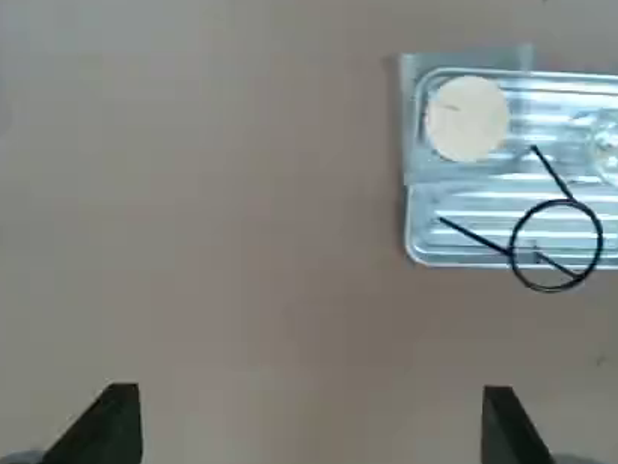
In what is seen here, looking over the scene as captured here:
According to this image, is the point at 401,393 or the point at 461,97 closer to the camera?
the point at 461,97

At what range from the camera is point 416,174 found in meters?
0.573

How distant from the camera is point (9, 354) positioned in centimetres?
63.9

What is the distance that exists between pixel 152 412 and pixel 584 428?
1.614ft

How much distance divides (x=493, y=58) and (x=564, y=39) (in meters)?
0.071

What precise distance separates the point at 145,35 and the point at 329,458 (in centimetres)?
49.5

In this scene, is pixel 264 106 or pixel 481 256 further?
pixel 481 256

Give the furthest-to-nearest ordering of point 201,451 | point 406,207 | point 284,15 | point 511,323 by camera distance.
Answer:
point 201,451, point 511,323, point 406,207, point 284,15

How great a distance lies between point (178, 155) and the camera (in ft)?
1.886

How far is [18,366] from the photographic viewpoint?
0.643 metres

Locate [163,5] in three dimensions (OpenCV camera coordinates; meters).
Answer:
(-0.132, -0.207, 0.532)

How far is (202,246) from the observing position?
1.979ft

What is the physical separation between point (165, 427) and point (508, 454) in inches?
24.13

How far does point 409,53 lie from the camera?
545 millimetres

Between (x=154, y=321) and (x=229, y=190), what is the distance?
0.538 ft

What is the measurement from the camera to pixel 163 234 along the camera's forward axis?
599 mm

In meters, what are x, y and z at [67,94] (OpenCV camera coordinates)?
(-0.226, -0.130, 0.557)

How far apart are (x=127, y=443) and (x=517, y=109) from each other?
0.514 meters

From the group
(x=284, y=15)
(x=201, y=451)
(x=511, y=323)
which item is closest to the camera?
(x=284, y=15)

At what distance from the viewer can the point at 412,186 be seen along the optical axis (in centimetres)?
57.6

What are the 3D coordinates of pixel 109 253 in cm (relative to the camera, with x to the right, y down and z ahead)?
(-20.1, 2.1, 60.5)

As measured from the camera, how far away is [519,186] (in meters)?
0.581
